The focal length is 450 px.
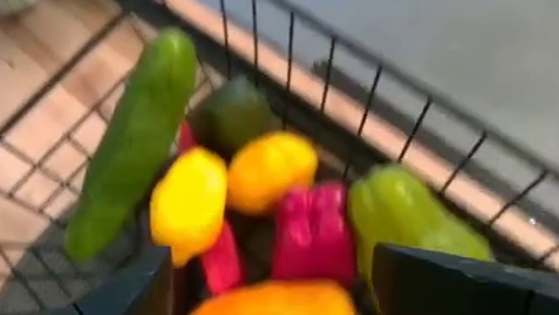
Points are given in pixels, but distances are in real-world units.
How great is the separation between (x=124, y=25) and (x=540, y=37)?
130.5cm

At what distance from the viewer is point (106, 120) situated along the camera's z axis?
1.250 feet

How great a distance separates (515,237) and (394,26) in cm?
122.0

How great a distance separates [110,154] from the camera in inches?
10.74

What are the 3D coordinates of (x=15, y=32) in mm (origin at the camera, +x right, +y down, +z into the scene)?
(-267, -127, 433)

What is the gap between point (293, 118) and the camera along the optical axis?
347 millimetres

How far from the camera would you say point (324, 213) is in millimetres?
257

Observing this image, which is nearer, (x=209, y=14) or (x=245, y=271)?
(x=245, y=271)

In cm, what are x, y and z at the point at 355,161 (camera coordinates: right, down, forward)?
(5.4, 0.4, 33.4)

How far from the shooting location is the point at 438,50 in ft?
4.52

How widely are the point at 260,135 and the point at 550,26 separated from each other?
1.37 metres

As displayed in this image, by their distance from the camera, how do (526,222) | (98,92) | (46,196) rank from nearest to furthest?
(526,222) → (46,196) → (98,92)

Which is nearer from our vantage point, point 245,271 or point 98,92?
point 245,271

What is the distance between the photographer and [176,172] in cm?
27.0

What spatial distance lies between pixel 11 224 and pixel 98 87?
0.467ft

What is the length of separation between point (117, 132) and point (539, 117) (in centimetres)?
126.6

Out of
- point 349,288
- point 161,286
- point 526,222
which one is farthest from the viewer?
point 526,222

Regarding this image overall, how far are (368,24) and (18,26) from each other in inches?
46.07

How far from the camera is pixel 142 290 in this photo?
0.248 feet

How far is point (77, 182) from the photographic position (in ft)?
1.18

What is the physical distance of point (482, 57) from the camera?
1355 mm

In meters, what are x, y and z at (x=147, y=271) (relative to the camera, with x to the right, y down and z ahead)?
(-0.026, 0.022, 0.084)

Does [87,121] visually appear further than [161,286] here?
Yes
